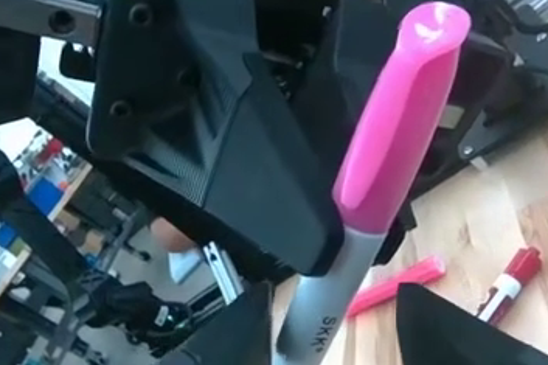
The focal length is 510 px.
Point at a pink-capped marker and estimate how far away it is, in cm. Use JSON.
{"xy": [402, 111], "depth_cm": 8.1}
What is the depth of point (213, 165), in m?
0.114
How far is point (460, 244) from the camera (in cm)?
45.2
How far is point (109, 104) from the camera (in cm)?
13.1
